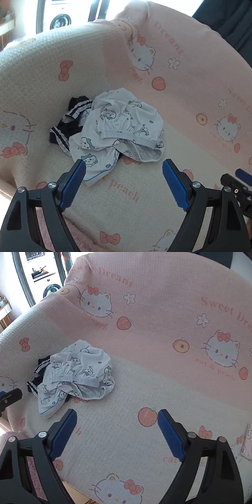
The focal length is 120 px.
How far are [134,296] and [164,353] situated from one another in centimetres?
26.7

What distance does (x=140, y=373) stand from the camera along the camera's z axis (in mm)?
385

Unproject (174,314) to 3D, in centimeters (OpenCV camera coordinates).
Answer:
(20.0, -25.1, 40.3)

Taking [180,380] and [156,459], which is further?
[180,380]

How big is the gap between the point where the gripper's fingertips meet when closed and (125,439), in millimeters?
189

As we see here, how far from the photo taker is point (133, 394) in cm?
34.4

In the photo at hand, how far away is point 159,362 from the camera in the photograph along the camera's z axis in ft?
1.35

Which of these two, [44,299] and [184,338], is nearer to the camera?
[44,299]

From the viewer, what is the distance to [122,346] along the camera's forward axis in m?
0.45

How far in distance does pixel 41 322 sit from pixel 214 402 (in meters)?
0.66

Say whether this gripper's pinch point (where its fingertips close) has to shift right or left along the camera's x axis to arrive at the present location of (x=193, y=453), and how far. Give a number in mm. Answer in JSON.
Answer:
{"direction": "right", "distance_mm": 54}

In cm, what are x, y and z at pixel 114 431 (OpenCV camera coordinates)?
(-2.9, 13.8, 28.6)

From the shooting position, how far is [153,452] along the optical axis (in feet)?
0.84

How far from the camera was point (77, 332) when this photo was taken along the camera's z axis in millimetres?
446

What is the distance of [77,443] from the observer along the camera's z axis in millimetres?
260

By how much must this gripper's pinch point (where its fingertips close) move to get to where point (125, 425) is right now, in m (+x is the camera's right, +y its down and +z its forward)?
(0.009, 0.085, 0.168)

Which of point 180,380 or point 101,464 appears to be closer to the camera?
point 101,464

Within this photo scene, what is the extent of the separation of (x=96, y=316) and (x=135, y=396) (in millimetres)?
414

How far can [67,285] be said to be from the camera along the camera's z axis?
0.35 meters

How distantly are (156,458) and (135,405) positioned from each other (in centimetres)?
16.0

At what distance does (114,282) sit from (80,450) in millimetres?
627

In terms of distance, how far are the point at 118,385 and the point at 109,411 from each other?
0.09m

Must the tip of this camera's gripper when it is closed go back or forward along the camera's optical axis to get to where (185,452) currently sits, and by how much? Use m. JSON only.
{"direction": "back", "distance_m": 0.068}

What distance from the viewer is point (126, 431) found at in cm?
28.6

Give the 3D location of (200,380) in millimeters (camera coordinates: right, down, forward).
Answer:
(269, 10, 370)
